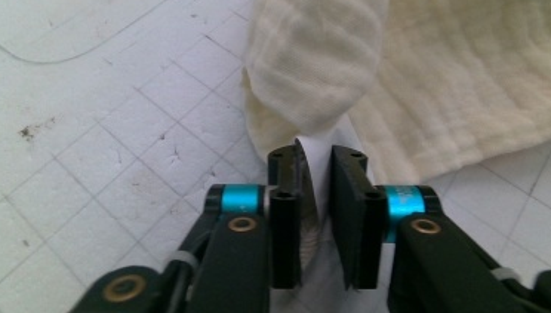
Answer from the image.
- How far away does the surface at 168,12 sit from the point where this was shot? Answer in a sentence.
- The distance from the camera to the surface at 168,12 is 15.4 cm.
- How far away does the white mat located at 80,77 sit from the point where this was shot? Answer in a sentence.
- The distance from the camera to the white mat located at 80,77 is 13.6 cm.
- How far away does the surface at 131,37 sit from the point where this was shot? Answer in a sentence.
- The distance from the camera to the surface at 131,37 is 14.6 cm.
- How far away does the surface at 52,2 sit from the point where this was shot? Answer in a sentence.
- The distance from the camera to the surface at 52,2 is 15.7 cm.
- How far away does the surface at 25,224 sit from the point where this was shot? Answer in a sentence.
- The distance from the camera to the surface at 25,224 is 10.8 cm.
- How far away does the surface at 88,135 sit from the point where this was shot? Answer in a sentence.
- The distance from the camera to the surface at 88,135 is 12.3 cm.
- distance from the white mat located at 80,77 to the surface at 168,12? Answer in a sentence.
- Measured in 3D, the distance from the white mat located at 80,77 to the surface at 168,12 is 5.0 cm.
